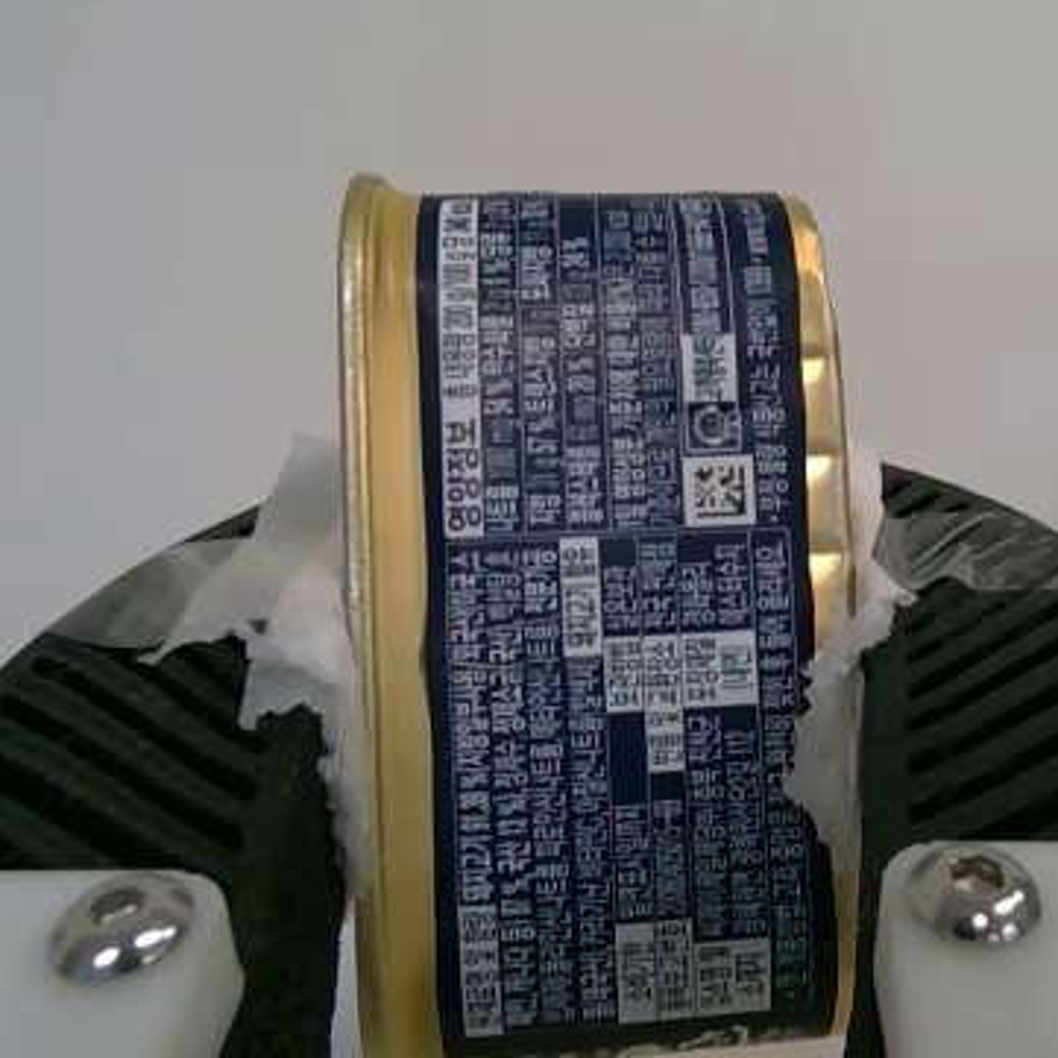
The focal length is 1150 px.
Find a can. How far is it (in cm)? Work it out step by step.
Position in the image: (599, 479)
Endpoints: (588, 197), (612, 1052)
Apparent size = sqrt((612 - 588)^2 + (1052 - 197)^2) = 855 px
Actual size: about 7.6 cm
Distance from the camera = focal length * actual size / apparent size = 1150 * 7.6 / 855 = 10.2 cm
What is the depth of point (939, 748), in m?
0.088
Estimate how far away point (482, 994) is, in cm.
9.8
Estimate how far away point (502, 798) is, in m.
0.098
